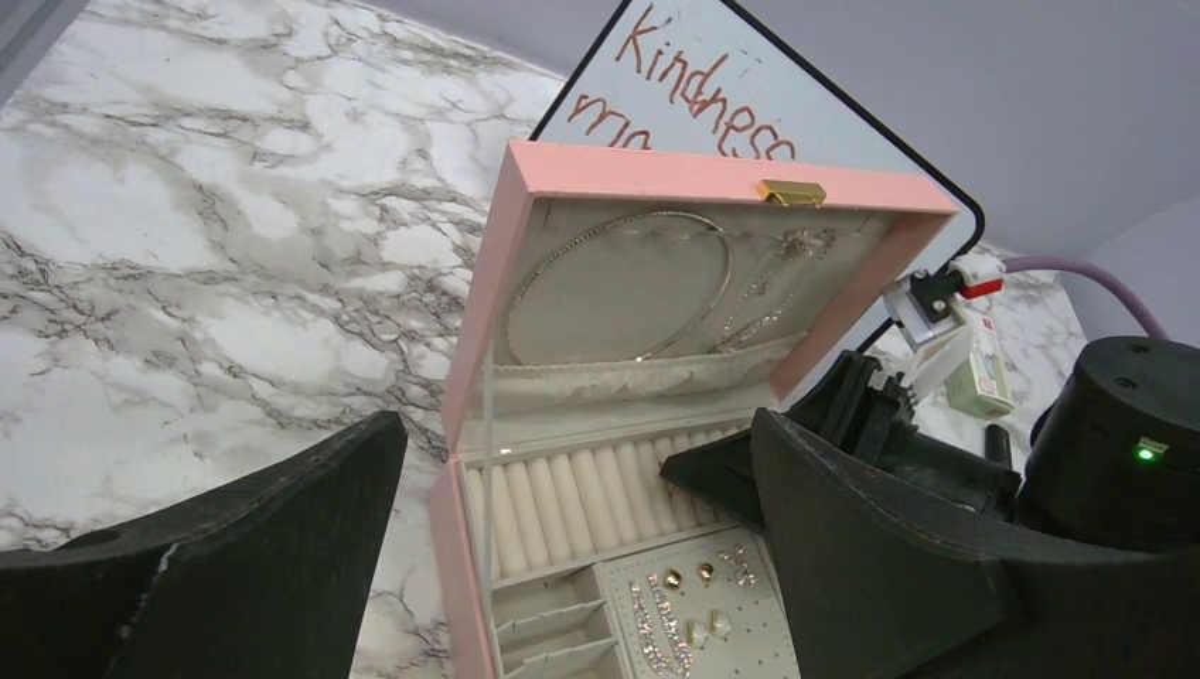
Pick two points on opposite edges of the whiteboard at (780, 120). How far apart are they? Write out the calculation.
True size ~ 26.6 cm
Edge pixels: (588, 54), (946, 178)
Apparent size = sqrt((946 - 588)**2 + (178 - 54)**2) = 379 px
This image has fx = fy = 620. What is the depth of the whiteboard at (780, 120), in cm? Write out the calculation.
Depth = focal length * true size / apparent size = 620 * 26.6 / 379 = 43.5 cm
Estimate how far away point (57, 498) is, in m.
0.30
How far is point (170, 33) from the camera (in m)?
0.46
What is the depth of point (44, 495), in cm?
30.2
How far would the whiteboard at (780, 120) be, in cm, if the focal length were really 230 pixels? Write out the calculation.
Depth = focal length * true size / apparent size = 230 * 26.6 / 379 = 16.1 cm
